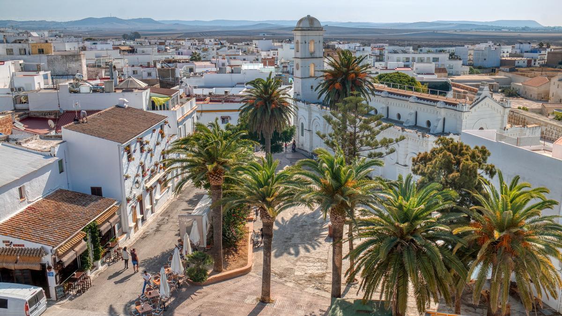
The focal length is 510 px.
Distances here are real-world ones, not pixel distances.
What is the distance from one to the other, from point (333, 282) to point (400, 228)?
5492 mm

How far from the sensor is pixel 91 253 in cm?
2342

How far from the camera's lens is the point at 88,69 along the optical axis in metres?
64.5

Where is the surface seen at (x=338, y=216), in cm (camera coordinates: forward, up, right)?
(2002, -230, 229)

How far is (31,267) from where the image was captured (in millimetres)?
20359

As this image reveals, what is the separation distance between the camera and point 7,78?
160 feet

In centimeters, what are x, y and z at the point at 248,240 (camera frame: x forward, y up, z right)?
(2778, -455, -179)

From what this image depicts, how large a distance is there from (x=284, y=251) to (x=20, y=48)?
190 ft

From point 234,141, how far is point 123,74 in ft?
176

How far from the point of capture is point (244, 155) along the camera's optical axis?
968 inches

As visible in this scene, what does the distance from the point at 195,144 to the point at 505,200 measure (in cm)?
1330

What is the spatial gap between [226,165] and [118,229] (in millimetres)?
8402

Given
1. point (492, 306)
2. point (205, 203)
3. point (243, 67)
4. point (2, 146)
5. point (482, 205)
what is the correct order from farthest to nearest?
1. point (243, 67)
2. point (205, 203)
3. point (2, 146)
4. point (482, 205)
5. point (492, 306)

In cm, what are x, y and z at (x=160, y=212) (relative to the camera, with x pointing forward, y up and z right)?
(3288, -356, -781)

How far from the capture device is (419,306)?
55.1 feet

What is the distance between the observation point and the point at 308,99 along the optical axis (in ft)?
187

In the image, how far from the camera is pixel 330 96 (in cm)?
4150

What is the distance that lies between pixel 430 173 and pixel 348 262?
737 centimetres

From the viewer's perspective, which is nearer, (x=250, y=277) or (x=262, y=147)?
(x=250, y=277)

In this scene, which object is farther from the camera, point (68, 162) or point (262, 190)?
point (68, 162)

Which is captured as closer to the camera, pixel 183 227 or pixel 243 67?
pixel 183 227

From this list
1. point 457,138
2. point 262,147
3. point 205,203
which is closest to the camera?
point 205,203

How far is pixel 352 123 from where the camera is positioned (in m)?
32.4
